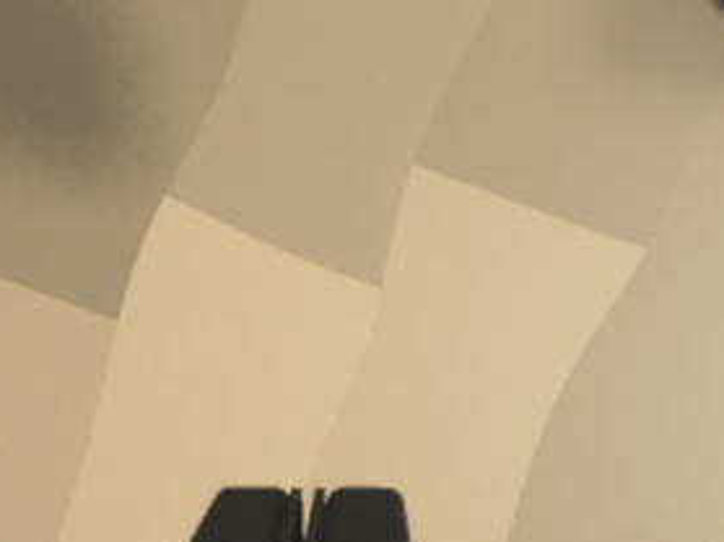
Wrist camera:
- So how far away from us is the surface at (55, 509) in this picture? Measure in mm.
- Around 192mm.
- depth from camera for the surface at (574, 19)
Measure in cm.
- Estimated at 17.2cm.
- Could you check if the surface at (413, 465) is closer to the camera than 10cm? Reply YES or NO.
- NO.
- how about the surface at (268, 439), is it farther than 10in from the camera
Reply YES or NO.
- NO.
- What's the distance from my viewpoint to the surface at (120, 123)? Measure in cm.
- Maybe 17.7cm.
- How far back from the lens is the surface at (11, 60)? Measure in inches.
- About 6.9in.
